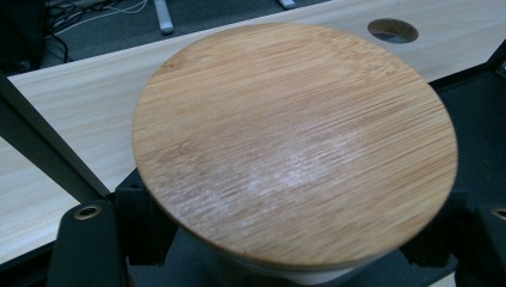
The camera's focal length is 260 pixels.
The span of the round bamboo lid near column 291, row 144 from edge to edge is 5.6 cm.
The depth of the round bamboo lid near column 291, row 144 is 4.4 cm.
